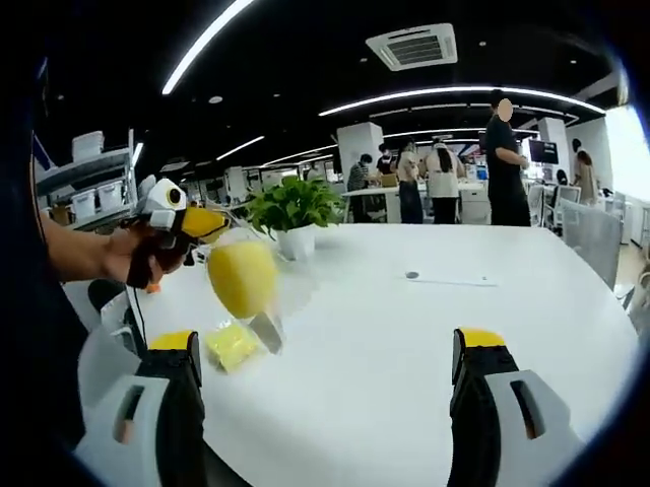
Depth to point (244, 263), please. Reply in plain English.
From where the picture was taken, point (244, 263) is about 16.6 cm away.
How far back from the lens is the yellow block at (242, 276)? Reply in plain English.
The yellow block at (242, 276) lies at roughly 16.4 cm from the camera.
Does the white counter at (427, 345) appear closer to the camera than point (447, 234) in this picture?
Yes.
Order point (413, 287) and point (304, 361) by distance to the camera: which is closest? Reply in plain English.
Depth-wise, of point (413, 287) and point (304, 361), the nearer is point (304, 361).
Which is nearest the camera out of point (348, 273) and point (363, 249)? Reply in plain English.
Of point (348, 273) and point (363, 249), the lower depth value goes to point (348, 273).
